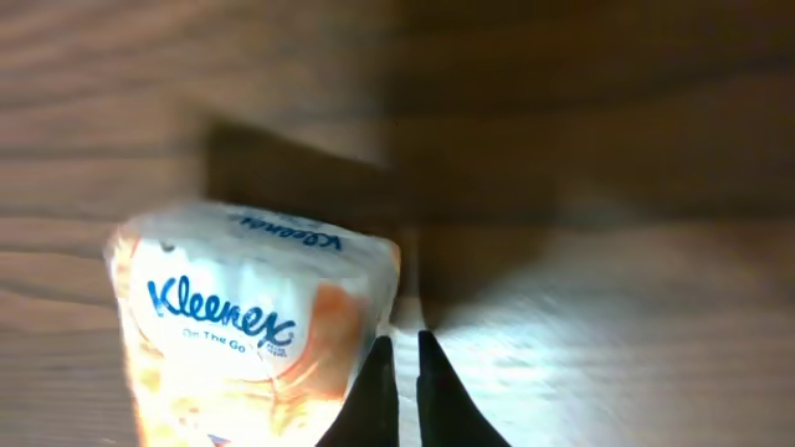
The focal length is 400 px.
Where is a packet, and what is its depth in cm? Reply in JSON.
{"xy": [255, 289], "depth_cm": 8.0}
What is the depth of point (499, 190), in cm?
8.6
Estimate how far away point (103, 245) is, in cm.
11.7
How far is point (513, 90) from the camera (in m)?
0.08
